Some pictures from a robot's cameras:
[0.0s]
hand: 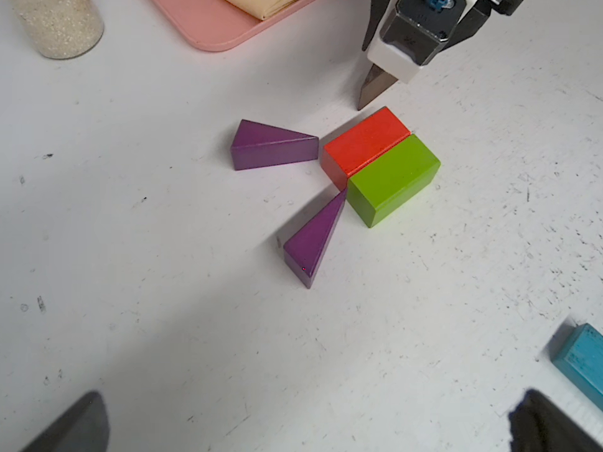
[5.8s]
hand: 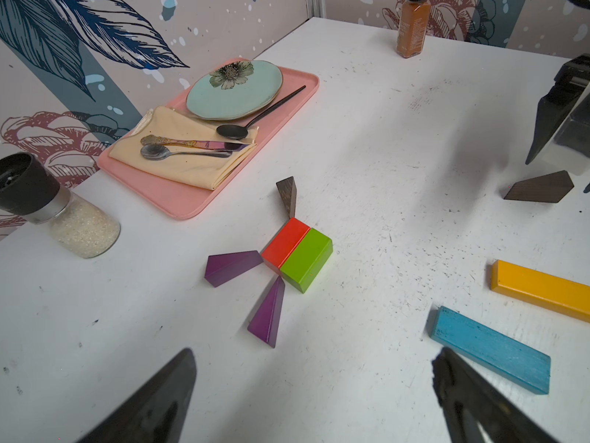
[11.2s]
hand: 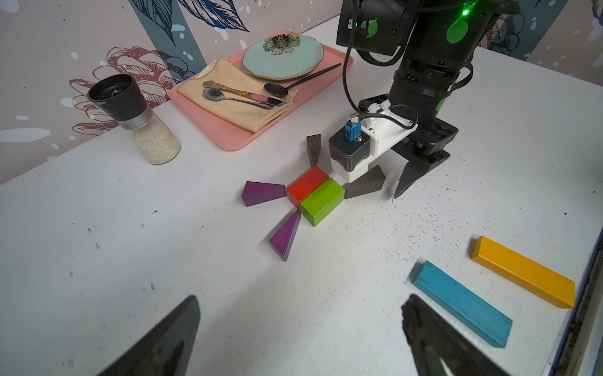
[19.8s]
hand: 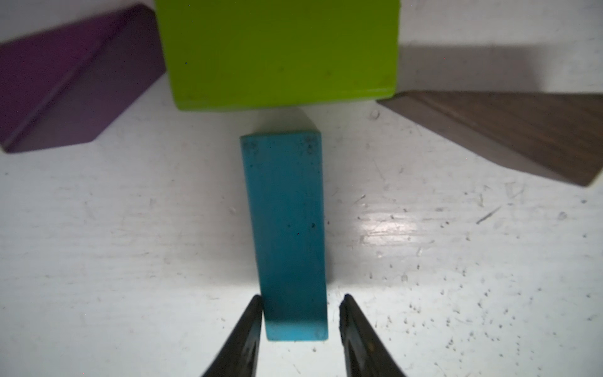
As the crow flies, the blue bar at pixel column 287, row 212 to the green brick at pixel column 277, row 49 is 5.0 centimetres.
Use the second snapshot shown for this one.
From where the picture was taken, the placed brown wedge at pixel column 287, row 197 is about 32.8 centimetres away.
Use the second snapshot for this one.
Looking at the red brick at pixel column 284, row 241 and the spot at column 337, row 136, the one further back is the spot at column 337, row 136.
